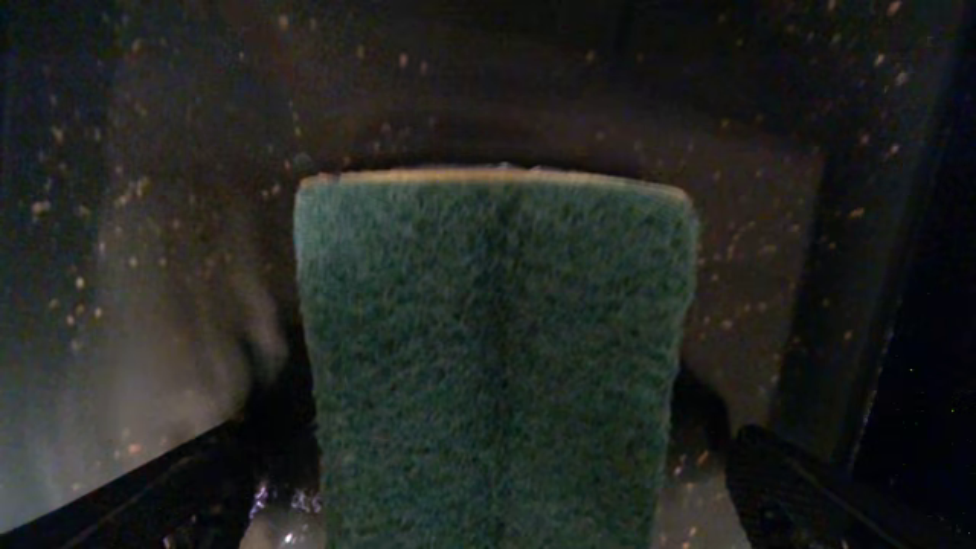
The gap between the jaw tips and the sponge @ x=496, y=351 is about 2.6 cm.
